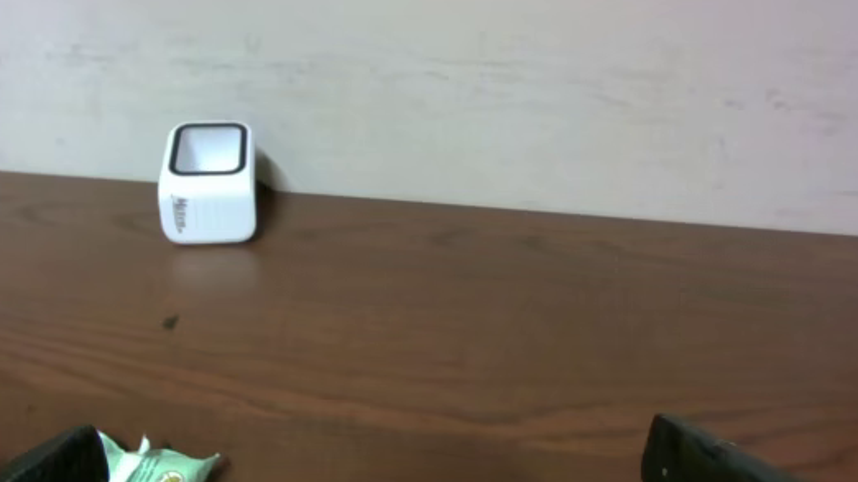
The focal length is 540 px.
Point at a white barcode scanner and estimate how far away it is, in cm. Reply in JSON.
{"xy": [207, 181], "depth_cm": 48.7}
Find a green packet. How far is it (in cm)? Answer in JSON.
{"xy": [156, 477], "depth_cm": 25.5}
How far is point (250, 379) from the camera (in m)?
0.356
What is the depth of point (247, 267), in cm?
48.0
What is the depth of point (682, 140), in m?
0.547
